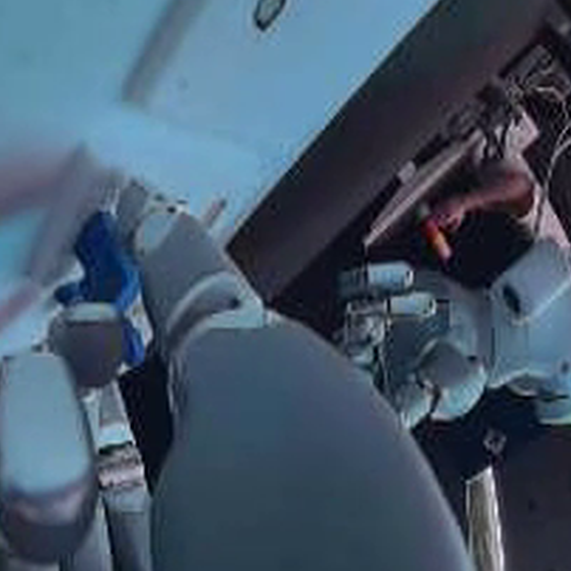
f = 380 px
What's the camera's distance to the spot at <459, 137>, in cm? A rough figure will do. 133 cm from the camera.
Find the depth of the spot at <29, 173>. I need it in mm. The spot at <29, 173> sits about 87 mm away.
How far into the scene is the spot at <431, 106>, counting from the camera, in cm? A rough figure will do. Looks like 40 cm.
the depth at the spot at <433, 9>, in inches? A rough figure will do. Maybe 8 in.
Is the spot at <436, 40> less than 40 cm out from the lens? yes
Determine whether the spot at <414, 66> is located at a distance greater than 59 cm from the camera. no
